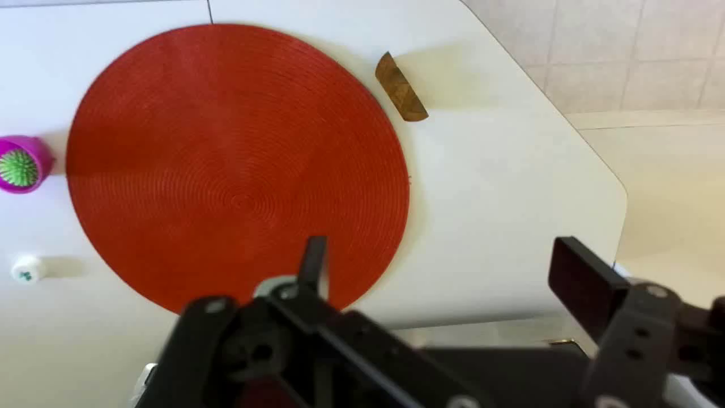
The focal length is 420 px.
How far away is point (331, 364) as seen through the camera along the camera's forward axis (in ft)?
0.305

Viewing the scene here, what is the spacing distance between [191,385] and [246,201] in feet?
1.328

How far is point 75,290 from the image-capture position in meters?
0.510

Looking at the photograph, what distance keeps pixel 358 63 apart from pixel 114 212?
0.319 meters

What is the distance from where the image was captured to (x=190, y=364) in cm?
8.8

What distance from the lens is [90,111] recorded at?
41.9cm

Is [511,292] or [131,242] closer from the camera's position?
[131,242]

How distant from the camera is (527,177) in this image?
1.574 feet

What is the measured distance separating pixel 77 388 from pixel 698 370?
712mm

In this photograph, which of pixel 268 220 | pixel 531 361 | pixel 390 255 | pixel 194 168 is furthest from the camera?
pixel 390 255

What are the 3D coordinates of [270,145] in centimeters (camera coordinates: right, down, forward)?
(-10.0, -6.3, 44.5)

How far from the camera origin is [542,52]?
3.725 ft

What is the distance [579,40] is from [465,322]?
0.934 m

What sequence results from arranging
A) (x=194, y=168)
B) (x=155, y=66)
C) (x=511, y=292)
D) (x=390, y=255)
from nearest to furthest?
(x=155, y=66), (x=194, y=168), (x=390, y=255), (x=511, y=292)

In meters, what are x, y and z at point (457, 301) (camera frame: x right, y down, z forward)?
(0.124, 0.129, 0.554)

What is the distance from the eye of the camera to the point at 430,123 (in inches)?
17.53

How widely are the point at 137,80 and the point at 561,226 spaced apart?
501 millimetres

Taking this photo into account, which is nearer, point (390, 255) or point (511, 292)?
point (390, 255)

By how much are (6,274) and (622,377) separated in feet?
2.073

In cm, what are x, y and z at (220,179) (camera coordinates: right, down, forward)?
(-15.9, -2.8, 46.0)

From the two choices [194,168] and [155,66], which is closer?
[155,66]

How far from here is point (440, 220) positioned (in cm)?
49.9

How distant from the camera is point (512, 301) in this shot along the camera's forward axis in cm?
56.0
